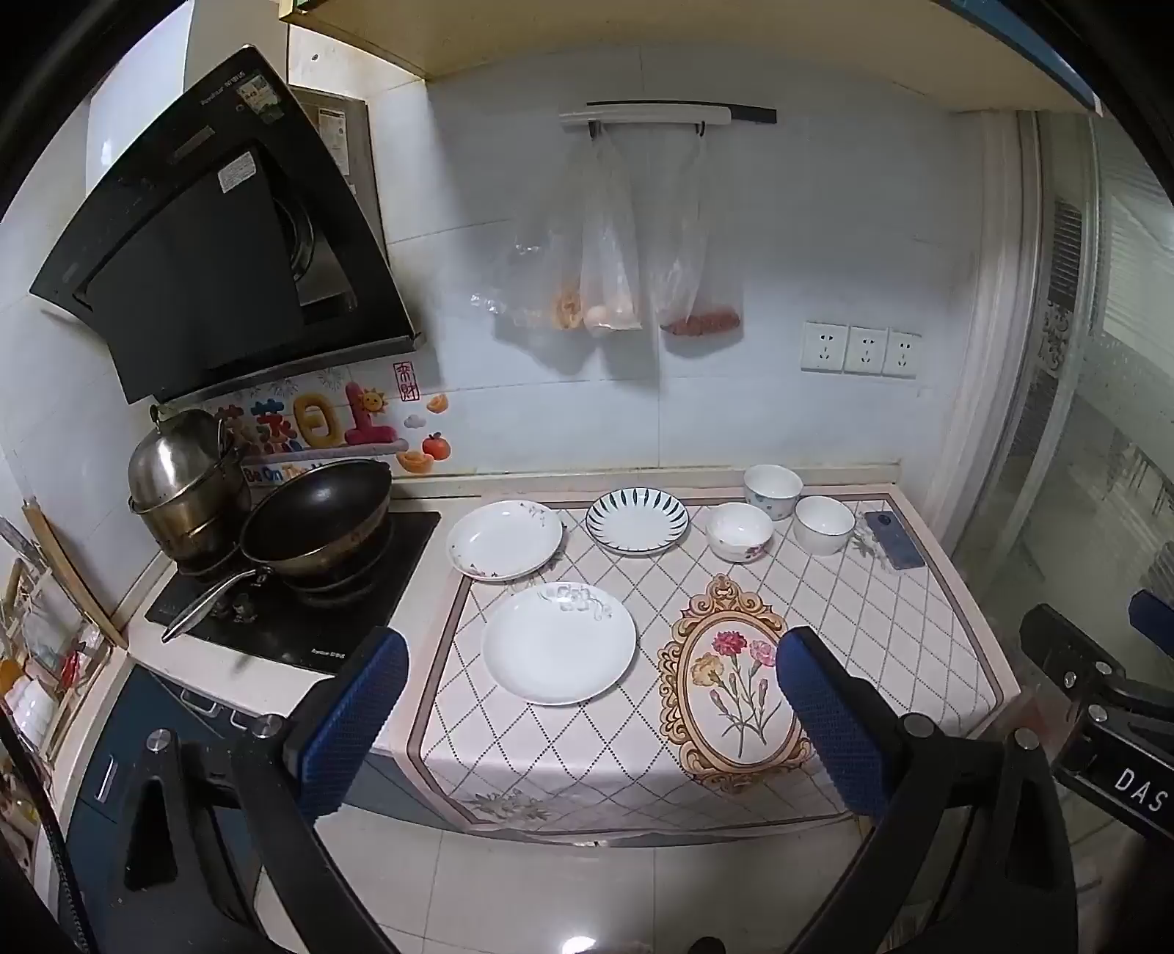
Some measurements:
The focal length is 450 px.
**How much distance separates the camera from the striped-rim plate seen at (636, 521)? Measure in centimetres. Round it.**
82 cm

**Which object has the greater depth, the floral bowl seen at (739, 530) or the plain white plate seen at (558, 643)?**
The floral bowl

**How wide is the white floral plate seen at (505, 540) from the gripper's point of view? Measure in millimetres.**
209 mm

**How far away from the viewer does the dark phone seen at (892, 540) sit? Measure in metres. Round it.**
0.70 m

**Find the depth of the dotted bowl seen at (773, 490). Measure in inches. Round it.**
31 in

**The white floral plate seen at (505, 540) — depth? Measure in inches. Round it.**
32 in

